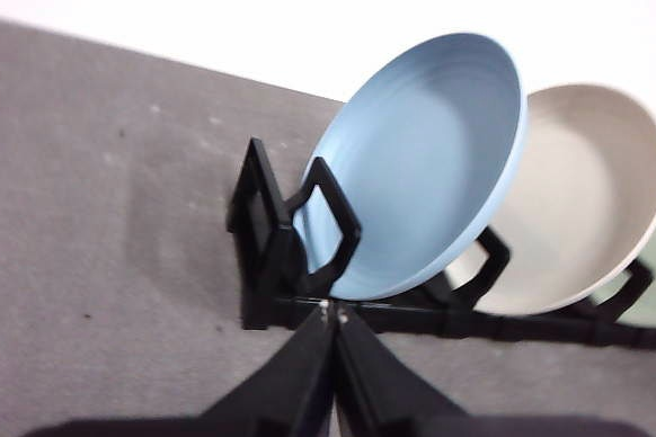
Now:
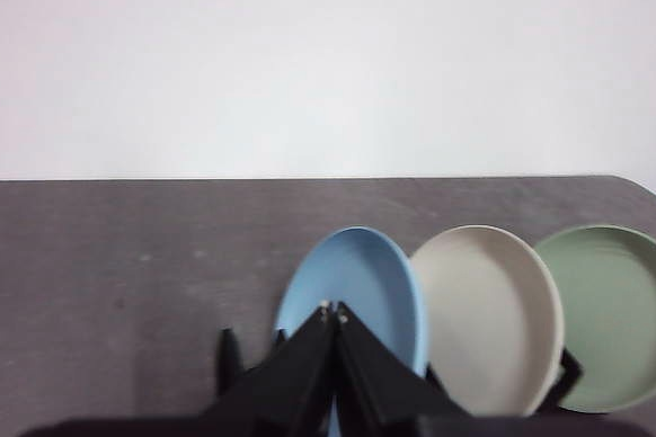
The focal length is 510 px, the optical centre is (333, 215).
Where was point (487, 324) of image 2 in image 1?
[556, 198]
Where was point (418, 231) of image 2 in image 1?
hidden
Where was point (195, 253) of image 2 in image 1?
[211, 119]
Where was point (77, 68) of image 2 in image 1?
out of view
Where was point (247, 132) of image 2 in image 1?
[280, 26]
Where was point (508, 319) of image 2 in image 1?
[586, 187]
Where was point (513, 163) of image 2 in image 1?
hidden
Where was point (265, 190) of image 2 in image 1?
[288, 95]
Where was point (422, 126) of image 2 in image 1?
hidden
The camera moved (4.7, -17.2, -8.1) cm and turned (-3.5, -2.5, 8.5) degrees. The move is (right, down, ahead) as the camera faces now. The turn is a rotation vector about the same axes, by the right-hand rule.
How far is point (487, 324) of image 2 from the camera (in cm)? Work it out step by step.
In image 1: (556, 198)
Lens distortion: small
Corrected for the turn = (556, 198) rotated by (3.5, 2.5, -8.5) degrees = (577, 131)
Disparity in y = 131 - 324 = -193 px
Pixels from centre = 131 - 215 = -84 px
Depth = (focal length * move down - pixels from centre * move ahead) / disparity = (510 * (-17.2) - (-84) * (-8.1)) / (-193) = (-8772 - 680.4) / (-193) = -9452.4 / (-193) = 49.0 cm
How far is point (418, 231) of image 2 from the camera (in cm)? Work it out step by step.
In image 1: hidden, so can't triangulate
Depth ≈ 79.8 cm
